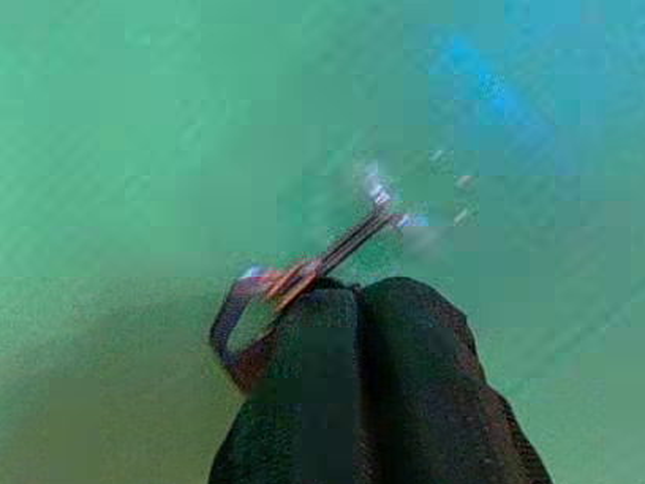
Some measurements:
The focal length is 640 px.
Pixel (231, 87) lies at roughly 11.7 centimetres from the camera.
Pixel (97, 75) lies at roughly 11.8 centimetres from the camera.
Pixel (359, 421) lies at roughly 6.6 centimetres from the camera.
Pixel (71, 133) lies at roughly 11.9 centimetres from the camera.
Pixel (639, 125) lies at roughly 11.6 centimetres from the camera.
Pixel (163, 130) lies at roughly 11.8 centimetres from the camera.
